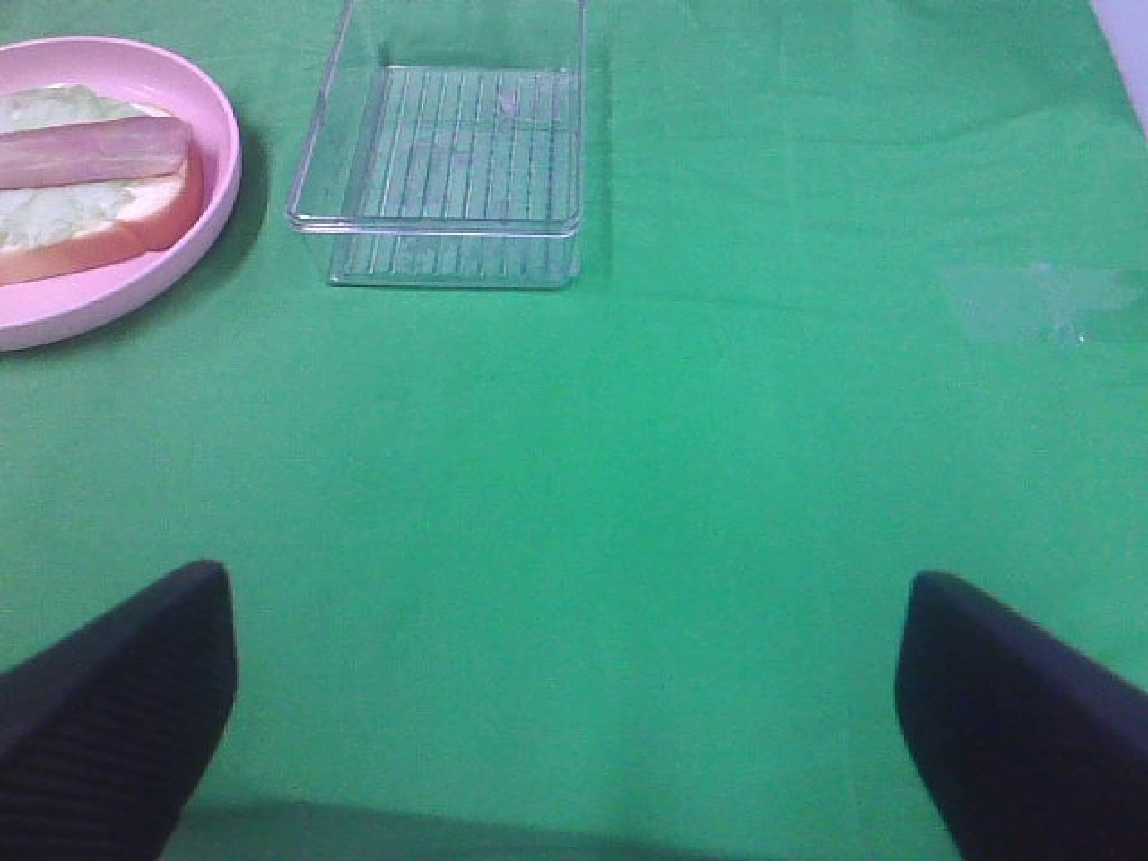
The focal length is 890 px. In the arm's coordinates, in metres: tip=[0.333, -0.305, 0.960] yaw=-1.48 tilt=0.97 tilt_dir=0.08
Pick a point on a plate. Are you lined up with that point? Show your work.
Plate: pixel (49, 309)
Going straight down, the gripper lands at: (543, 860)
Error right in the picture ~ -0.228 m
Error up in the picture ~ 0.228 m
Picture right, in the arm's axes = (cos(yaw), sin(yaw)) = (cos(-1.48), sin(-1.48)) = (0.091, -0.996)
Picture up, in the arm's axes = (-sin(yaw), cos(yaw)) = (0.996, 0.091)
Move = error right * picture right + error up * picture up = -0.228 * (0.091, -0.996) + 0.228 * (0.996, 0.091) = (0.206, 0.248) m
New position = tip + move = (0.333, -0.305) + (0.206, 0.248) = (0.539, -0.057) m
Distance to move = sqrt(0.206**2 + 0.248**2) = 0.322 m
Lined up (within 0.02 m)? 0.322 >= 0.02, so no
